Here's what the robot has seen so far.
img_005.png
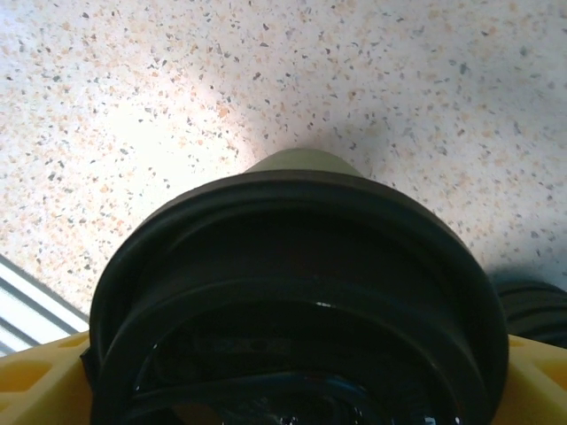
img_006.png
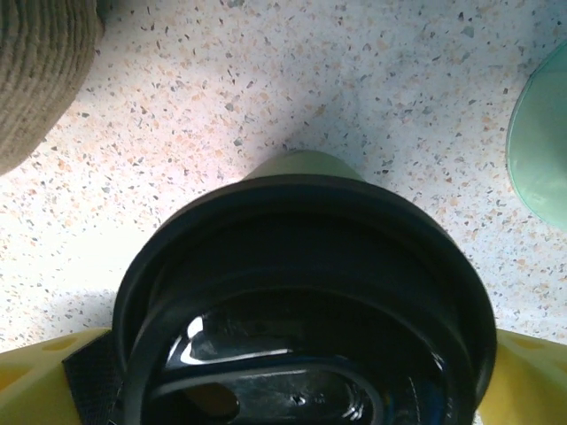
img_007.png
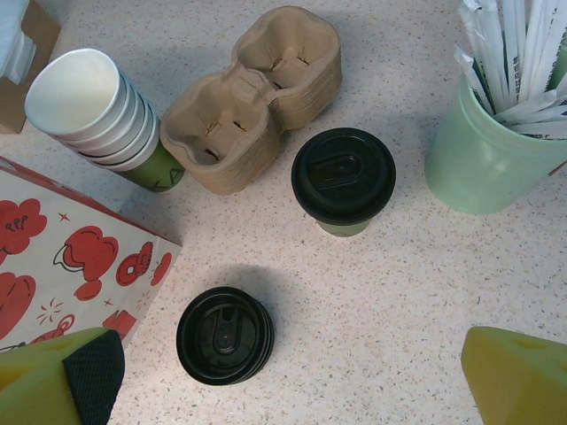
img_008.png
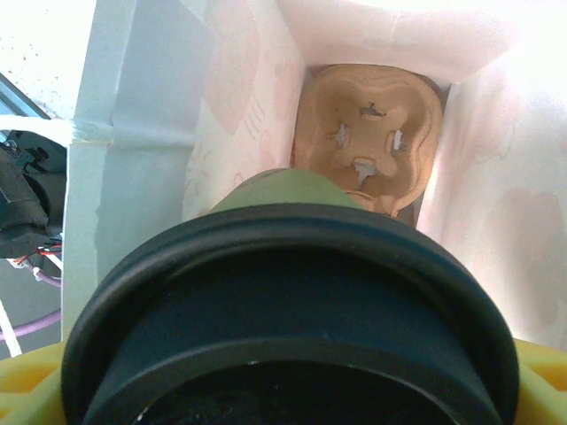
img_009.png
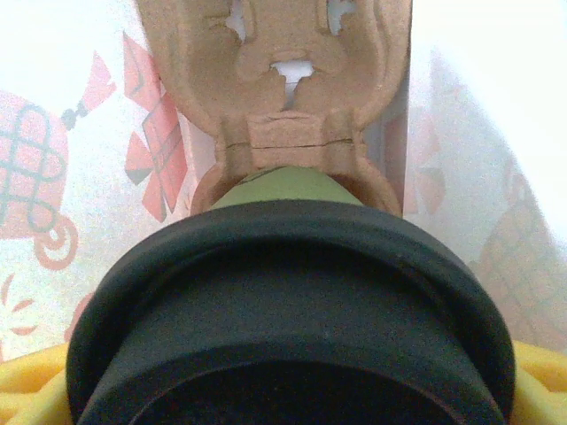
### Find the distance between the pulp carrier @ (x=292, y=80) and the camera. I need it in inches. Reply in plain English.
It's roughly 6.1 in from the lens.

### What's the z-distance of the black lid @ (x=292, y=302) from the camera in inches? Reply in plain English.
Roughly 1.9 in from the viewpoint.

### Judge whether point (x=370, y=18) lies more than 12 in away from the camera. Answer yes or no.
No

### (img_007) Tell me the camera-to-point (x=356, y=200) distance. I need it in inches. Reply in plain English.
Estimated at 10.9 in.

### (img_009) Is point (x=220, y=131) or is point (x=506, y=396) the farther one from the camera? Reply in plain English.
Point (x=220, y=131) is farther.

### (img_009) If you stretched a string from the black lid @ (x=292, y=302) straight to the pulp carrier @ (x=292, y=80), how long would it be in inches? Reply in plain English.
Estimated: 5.1 in.

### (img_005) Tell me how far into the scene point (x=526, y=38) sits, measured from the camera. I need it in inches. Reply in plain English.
Roughly 6.1 in.

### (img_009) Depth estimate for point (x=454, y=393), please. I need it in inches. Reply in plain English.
The camera is 2.0 in from point (x=454, y=393).

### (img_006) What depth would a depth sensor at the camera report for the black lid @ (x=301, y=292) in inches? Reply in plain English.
Its depth is about 2.4 in.

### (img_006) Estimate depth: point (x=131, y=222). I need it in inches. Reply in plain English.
Close to 7.6 in.

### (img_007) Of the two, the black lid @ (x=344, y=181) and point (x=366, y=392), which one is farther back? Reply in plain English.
Point (x=366, y=392), I'd say.

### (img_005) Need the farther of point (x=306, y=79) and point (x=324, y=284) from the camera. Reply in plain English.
Point (x=306, y=79), by depth.

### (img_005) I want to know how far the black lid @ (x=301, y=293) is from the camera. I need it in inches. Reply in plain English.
Depth: 2.1 in.

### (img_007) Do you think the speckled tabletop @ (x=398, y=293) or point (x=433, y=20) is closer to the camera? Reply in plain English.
Looks like the speckled tabletop @ (x=398, y=293).

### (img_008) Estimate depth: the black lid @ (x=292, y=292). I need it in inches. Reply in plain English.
Approximately 2.1 in.

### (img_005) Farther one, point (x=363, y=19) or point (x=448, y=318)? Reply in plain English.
I'd go with point (x=363, y=19).

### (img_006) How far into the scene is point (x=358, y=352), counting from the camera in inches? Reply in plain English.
I'd estimate 2.5 in.

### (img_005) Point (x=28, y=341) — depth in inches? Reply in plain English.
Approximately 9.4 in.

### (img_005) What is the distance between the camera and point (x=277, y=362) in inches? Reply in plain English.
That's 2.5 in.

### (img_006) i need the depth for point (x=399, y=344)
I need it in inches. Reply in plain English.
Point (x=399, y=344) sits about 2.5 in away.

